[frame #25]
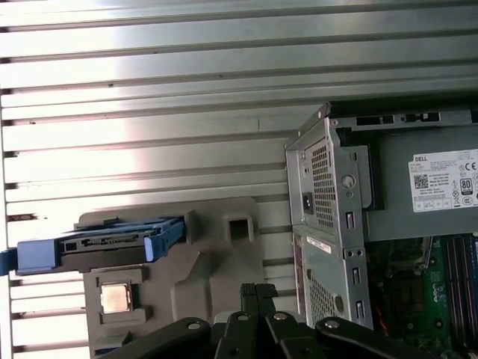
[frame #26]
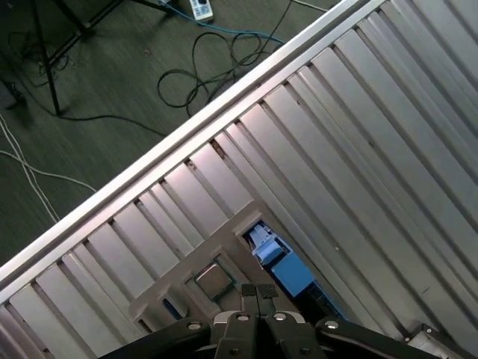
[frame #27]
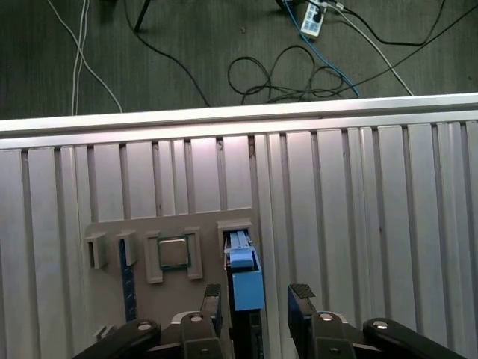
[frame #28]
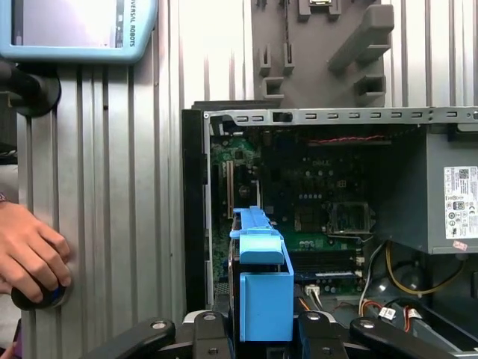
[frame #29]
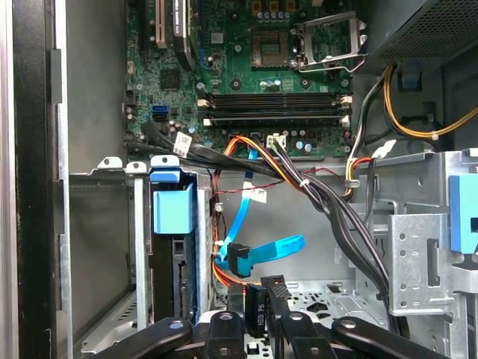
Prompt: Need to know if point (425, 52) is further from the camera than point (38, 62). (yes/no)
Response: Yes

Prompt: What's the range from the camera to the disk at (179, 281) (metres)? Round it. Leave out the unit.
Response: 0.19

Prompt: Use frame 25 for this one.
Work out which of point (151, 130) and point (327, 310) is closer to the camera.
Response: point (327, 310)

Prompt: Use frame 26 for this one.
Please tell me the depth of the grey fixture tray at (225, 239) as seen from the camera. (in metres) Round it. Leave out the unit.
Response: 0.36

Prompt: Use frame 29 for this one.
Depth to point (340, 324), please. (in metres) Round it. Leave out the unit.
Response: 0.11

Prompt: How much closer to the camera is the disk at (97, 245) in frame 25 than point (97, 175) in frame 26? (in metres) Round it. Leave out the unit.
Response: 0.97

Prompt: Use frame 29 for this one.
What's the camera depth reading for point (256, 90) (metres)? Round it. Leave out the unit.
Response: 0.32

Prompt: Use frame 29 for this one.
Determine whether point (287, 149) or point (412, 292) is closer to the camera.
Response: point (412, 292)

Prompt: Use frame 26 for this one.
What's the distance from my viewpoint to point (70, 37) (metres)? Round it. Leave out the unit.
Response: 1.17

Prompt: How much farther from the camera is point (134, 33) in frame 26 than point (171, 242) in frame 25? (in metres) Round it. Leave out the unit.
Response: 0.94

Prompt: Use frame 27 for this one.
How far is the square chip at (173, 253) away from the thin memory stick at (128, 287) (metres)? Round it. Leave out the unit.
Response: 0.06

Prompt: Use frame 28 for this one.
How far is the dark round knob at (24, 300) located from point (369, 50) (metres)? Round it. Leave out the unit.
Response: 0.61

